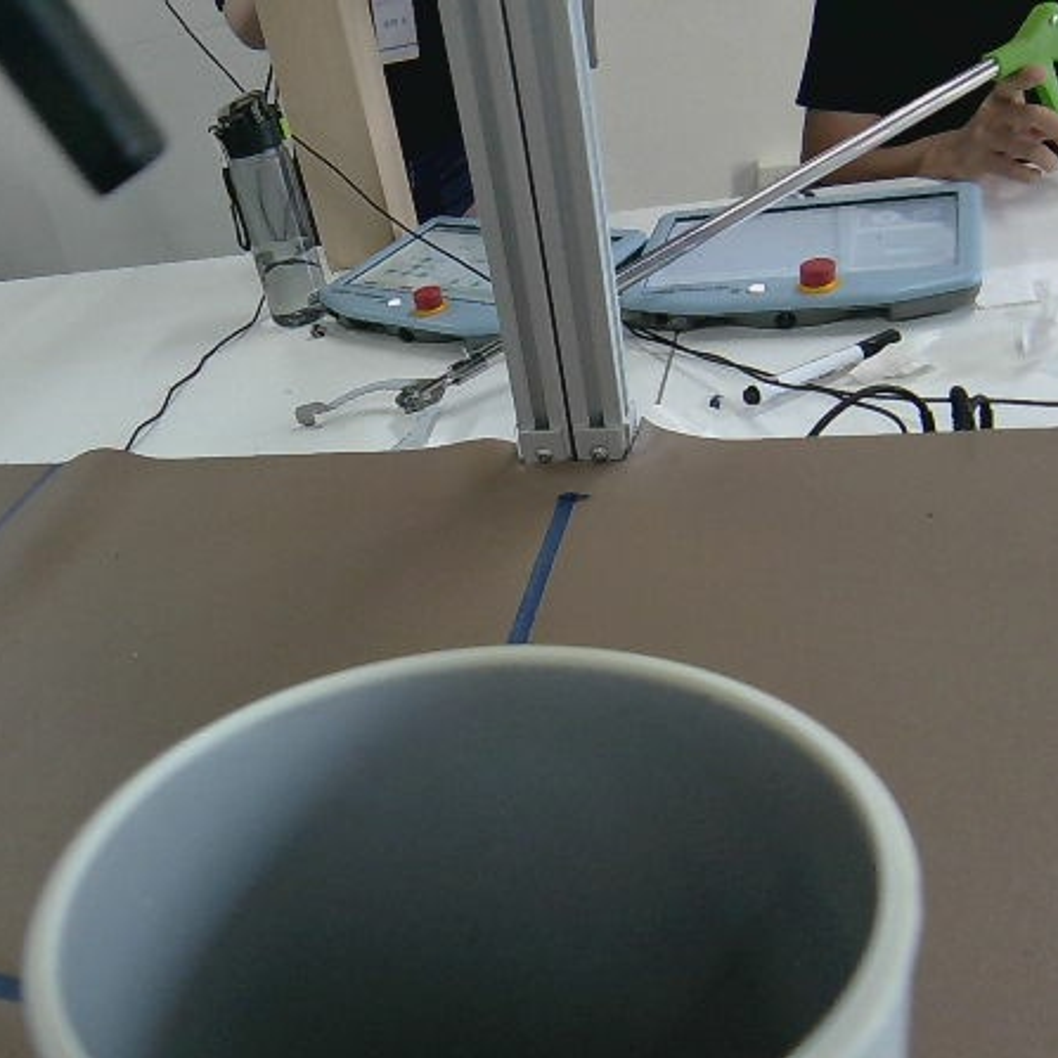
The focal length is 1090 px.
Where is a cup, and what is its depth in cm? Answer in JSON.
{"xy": [479, 888], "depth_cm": 12.7}
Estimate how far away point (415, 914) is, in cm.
12.8
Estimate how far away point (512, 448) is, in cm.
67.3
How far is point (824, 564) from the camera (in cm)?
52.8
